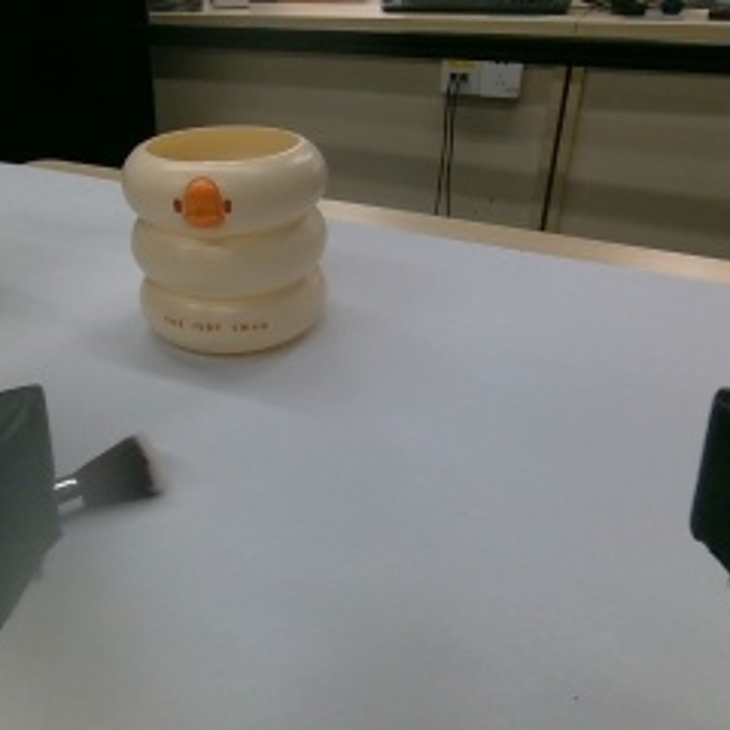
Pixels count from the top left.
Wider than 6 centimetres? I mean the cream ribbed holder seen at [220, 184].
yes
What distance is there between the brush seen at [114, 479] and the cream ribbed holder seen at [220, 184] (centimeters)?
13.6 centimetres
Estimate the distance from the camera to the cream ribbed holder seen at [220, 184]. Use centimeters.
29.5 centimetres
